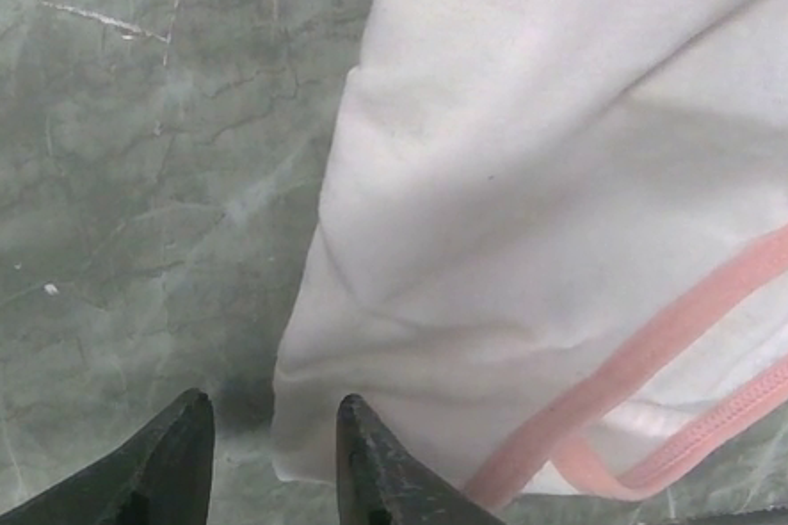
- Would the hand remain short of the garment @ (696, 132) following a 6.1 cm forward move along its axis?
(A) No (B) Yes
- (A)
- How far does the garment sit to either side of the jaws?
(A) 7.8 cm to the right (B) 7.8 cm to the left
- (A)
